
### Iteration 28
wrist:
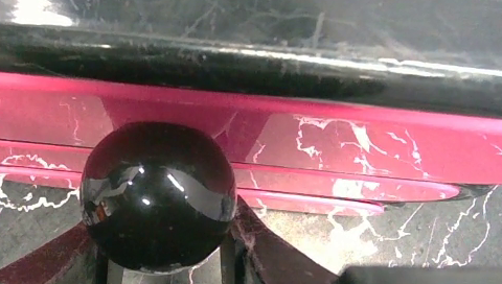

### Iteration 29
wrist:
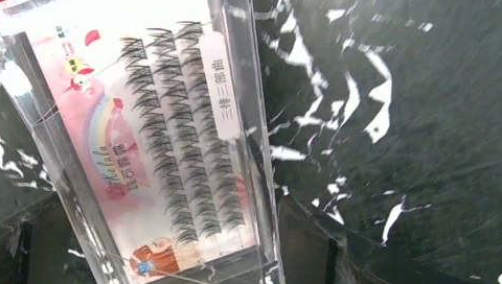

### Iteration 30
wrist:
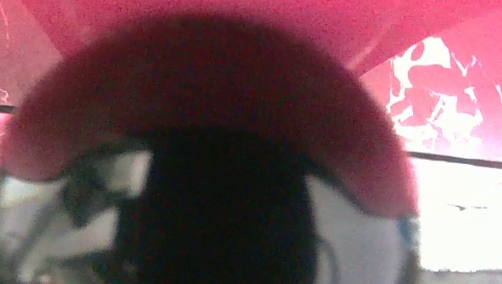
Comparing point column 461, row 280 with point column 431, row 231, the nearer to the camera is point column 461, row 280.
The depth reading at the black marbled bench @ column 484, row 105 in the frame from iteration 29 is 16.2 centimetres.
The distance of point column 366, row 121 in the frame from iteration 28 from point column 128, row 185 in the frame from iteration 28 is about 4.2 centimetres.
